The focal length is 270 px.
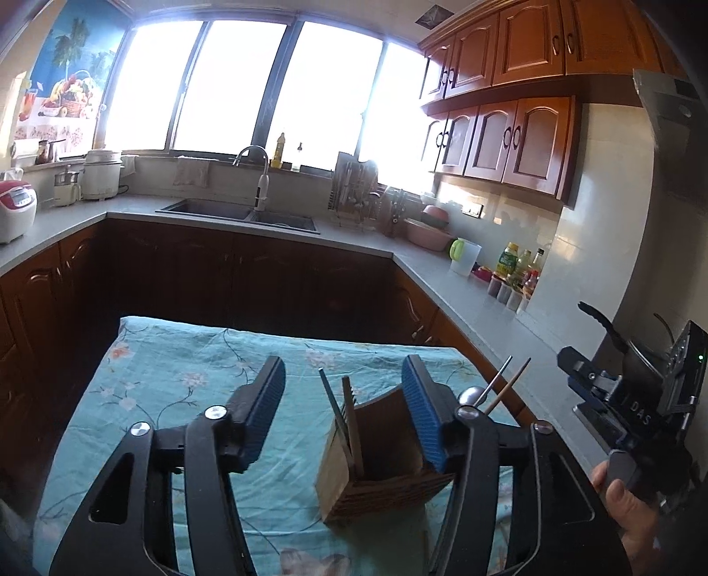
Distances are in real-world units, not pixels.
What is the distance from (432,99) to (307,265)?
47.86 inches

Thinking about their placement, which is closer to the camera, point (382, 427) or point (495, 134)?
point (382, 427)

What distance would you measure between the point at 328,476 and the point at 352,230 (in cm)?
135.7

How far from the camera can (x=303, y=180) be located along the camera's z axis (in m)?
1.518

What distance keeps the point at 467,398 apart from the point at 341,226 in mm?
1337

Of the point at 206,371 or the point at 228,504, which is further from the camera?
the point at 206,371

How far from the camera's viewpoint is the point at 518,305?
0.884 meters

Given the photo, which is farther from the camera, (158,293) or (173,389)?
(158,293)

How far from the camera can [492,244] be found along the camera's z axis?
4.247ft

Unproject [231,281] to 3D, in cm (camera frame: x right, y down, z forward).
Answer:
(-49.4, -4.2, 116.5)

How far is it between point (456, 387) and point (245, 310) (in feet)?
3.305

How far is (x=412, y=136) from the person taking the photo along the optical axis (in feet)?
5.531

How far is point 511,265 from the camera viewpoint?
42.33 inches

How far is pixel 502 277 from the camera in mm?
1001

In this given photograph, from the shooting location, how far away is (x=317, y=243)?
116.7 centimetres

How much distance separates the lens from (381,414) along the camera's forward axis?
0.234 meters

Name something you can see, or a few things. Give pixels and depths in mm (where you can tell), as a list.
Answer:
- chopstick (348, 412)
- sink (239, 212)
- teal flowered tablecloth (176, 390): 341 mm
- dish rack (354, 195): 1449 mm
- rice cooker (16, 208)
- wooden utensil holder (376, 465): 216 mm

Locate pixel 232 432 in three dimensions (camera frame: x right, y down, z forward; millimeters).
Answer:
(-35, 45, 74)
